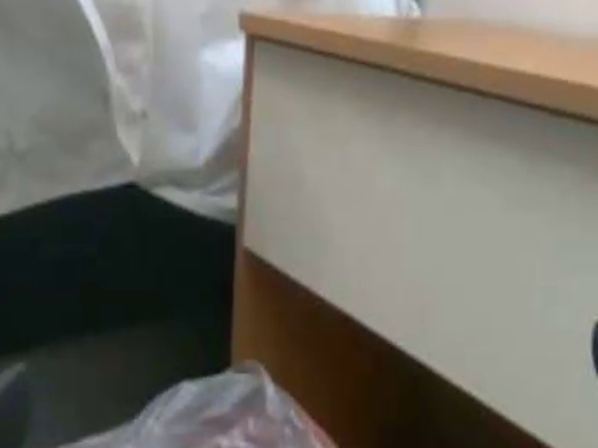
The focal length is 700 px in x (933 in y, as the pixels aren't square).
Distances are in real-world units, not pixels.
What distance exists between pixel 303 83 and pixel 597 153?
10.11 inches

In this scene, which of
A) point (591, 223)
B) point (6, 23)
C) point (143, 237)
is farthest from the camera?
point (143, 237)

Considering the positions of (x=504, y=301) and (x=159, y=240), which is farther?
(x=159, y=240)

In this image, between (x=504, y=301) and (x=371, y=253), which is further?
(x=371, y=253)

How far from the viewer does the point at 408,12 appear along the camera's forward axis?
0.893 meters

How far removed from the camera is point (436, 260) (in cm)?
49.1

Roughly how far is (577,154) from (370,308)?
198mm

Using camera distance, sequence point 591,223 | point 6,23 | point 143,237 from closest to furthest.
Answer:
point 591,223
point 6,23
point 143,237

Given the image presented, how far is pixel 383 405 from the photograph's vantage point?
2.902 feet

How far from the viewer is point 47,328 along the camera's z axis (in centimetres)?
66.7

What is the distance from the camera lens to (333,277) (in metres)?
0.582

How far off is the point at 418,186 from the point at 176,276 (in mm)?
344

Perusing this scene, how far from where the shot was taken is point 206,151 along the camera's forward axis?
2.337 ft

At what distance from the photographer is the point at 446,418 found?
91.1cm

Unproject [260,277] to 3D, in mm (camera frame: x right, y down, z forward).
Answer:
(-40, 42, 706)

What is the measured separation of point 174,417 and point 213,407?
21mm

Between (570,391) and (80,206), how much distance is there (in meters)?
0.446

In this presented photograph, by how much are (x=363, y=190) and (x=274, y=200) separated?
0.397 feet

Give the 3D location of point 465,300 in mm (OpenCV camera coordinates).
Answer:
(111, 40, 474)

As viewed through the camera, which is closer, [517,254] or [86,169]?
[517,254]

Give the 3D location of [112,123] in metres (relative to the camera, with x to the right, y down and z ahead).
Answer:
(-0.153, -0.060, 0.566)

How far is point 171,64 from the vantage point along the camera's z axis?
0.691 metres

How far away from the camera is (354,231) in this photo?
55.6 cm
